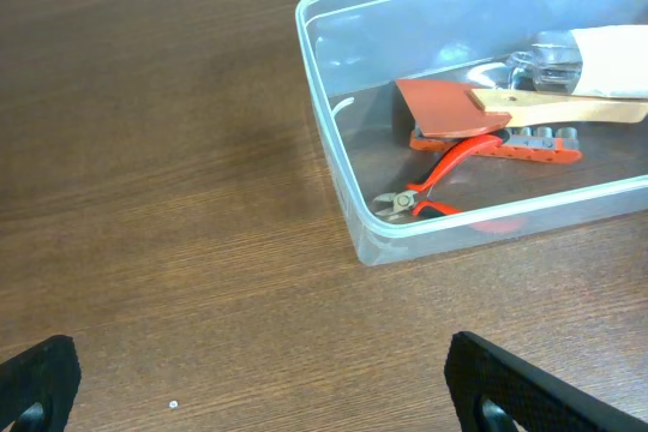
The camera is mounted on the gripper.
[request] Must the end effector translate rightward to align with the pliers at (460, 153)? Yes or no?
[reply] Yes.
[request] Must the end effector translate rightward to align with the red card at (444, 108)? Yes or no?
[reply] Yes.
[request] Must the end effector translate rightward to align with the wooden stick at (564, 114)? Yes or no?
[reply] Yes.
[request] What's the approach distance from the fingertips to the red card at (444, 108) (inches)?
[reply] 9.5 in.
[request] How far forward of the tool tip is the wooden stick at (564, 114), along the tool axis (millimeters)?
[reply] 227 mm.
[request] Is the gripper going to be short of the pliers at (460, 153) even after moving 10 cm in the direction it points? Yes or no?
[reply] Yes.
